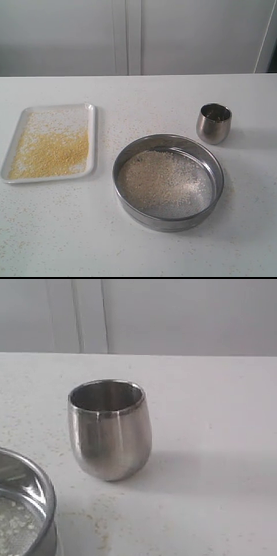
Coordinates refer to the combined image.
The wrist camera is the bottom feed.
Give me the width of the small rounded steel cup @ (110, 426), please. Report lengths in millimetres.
71

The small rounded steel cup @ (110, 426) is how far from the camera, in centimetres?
41.2

